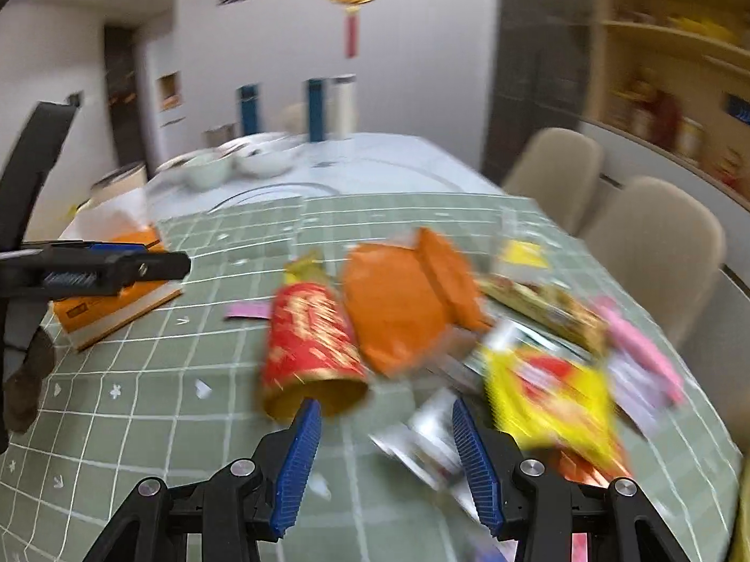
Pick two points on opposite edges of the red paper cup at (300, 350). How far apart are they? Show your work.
True size ≈ 5.6 cm
Opposite edges: (266, 356), (353, 343)
Size in the image = sqrt((353 - 266)^2 + (356 - 343)^2) = 88 px
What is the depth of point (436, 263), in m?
0.299
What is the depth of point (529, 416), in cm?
16.5
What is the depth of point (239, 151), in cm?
63.3
